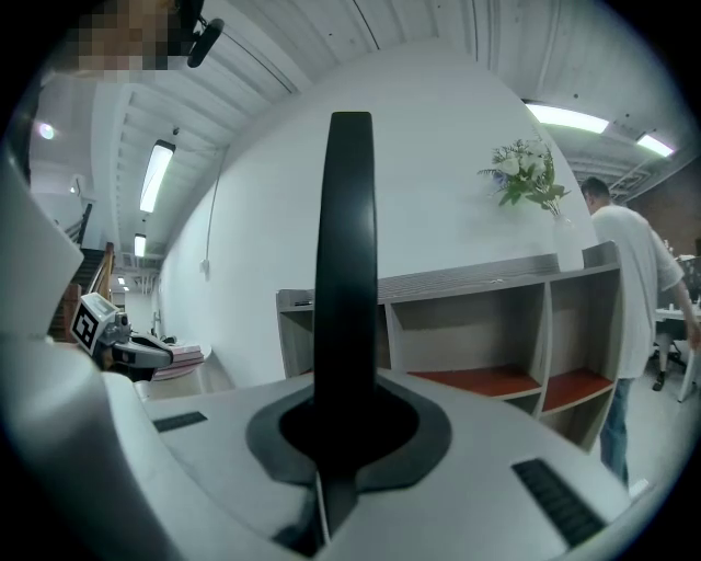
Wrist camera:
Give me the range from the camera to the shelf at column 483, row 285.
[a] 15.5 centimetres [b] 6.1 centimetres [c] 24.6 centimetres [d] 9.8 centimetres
c
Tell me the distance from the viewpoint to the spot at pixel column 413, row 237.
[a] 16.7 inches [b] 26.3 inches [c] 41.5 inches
a
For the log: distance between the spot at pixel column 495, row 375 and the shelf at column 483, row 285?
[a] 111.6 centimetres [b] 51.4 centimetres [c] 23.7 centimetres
c
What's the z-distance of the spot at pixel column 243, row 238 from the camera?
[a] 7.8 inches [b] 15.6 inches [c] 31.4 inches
c
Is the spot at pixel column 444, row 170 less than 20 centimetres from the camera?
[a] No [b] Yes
a
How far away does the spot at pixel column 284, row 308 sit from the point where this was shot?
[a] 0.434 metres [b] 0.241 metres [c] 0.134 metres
a
